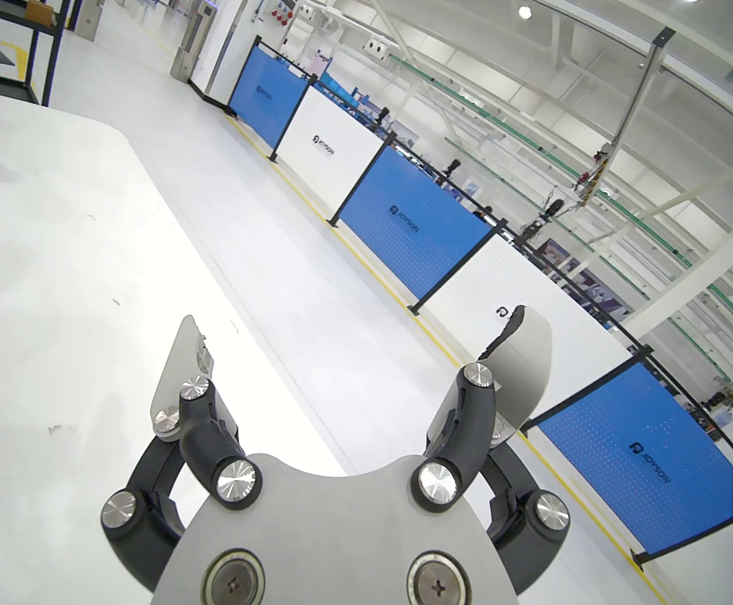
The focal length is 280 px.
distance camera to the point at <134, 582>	18 cm.
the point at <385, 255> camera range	260 cm.
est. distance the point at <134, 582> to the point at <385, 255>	254 cm.
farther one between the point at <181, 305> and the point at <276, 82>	The point at <276, 82>.
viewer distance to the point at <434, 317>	245 cm.
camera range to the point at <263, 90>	319 cm.
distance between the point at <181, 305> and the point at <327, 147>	282 cm.
